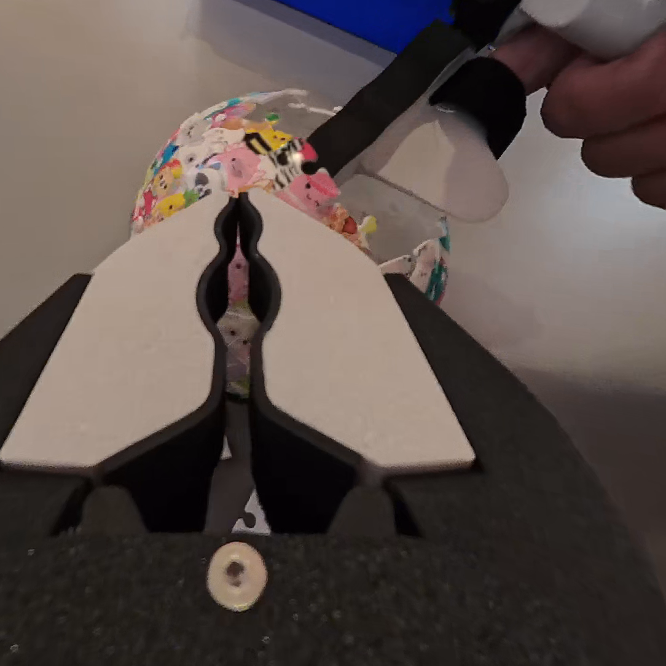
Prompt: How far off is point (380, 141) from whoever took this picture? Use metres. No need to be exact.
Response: 0.16 metres

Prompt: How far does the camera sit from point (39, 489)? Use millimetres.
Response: 60 millimetres

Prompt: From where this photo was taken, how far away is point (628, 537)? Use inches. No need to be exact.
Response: 3 inches

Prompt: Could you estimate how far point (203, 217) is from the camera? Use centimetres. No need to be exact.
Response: 11 centimetres

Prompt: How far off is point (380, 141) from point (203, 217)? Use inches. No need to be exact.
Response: 3 inches

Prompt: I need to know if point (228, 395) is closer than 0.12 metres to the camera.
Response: no

